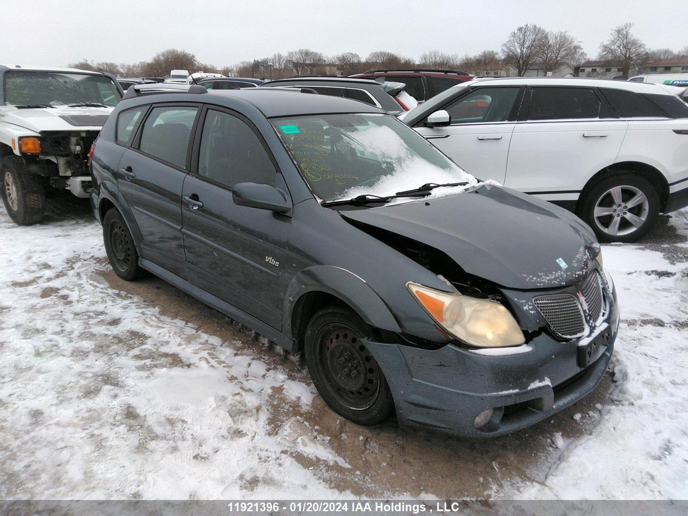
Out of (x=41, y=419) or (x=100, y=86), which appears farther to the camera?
(x=100, y=86)

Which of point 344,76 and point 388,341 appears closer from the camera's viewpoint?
point 388,341

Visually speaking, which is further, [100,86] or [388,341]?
[100,86]

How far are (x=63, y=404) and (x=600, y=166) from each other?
565cm

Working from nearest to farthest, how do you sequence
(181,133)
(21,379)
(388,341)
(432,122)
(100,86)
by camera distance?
(388,341) → (21,379) → (181,133) → (432,122) → (100,86)

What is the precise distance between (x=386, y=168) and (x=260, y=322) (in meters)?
1.34

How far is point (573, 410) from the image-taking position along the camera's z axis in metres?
2.89

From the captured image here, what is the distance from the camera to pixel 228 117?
3.40 m

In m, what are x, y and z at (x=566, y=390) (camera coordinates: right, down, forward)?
(1.15, 0.68, 2.52)

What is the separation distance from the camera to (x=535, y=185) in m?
5.79

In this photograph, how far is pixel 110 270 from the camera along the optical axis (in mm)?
4973

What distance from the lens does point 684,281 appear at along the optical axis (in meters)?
4.43

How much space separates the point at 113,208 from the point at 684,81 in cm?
1644

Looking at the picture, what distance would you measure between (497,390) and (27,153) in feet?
19.5

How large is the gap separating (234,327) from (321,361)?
127cm

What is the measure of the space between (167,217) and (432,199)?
203 cm

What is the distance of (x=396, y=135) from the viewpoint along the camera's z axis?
3744mm

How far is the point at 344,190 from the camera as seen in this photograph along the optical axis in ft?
9.86

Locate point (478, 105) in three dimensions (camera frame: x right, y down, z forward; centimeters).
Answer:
(168, -191, 610)

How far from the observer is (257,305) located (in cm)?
315

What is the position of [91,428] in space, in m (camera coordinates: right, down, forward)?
(-1.39, 0.93, 2.68)

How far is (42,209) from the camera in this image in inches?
249

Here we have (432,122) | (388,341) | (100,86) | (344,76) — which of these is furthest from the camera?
(344,76)
